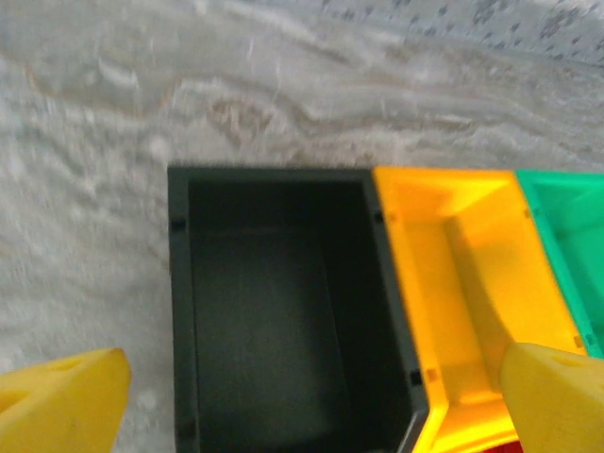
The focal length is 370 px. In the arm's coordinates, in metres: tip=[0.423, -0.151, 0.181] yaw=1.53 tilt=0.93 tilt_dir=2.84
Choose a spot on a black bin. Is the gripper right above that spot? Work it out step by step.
Black bin: at (177, 311)
Spot straight below the gripper: (227, 384)
Gap right in the picture: about -0.035 m
Gap up in the picture: about 0.028 m
Picture right, in the arm's axes = (cos(yaw), sin(yaw)) = (cos(1.53), sin(1.53)) = (0.041, 0.999)
Picture up, in the arm's axes = (-sin(yaw), cos(yaw)) = (-0.999, 0.041)
Move = gap right * picture right + gap up * picture up = -0.035 * (0.041, 0.999) + 0.028 * (-0.999, 0.041) = (-0.029, -0.034) m
New position = tip + move = (0.423, -0.151) + (-0.029, -0.034) = (0.394, -0.185) m
Length of the move = sqrt((-0.029)^2 + (-0.034)^2) = 0.045 m
Lined up (within 0.02 m)? 0.045 >= 0.02, so no
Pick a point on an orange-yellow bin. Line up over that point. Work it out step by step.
Orange-yellow bin: at (472, 283)
Spot straight below the gripper: (227, 384)
Gap right in the picture: about 0.185 m
Gap up in the picture: about 0.078 m
Picture right, in the arm's axes = (cos(yaw), sin(yaw)) = (cos(1.53), sin(1.53)) = (0.041, 0.999)
Picture up, in the arm's axes = (-sin(yaw), cos(yaw)) = (-0.999, 0.041)
Move = gap right * picture right + gap up * picture up = 0.185 * (0.041, 0.999) + 0.078 * (-0.999, 0.041) = (-0.070, 0.188) m
New position = tip + move = (0.423, -0.151) + (-0.070, 0.188) = (0.353, 0.037) m
Length of the move = sqrt((-0.070)^2 + 0.188^2) = 0.201 m
Lined up already (within 0.02 m)? 0.201 >= 0.02, so no
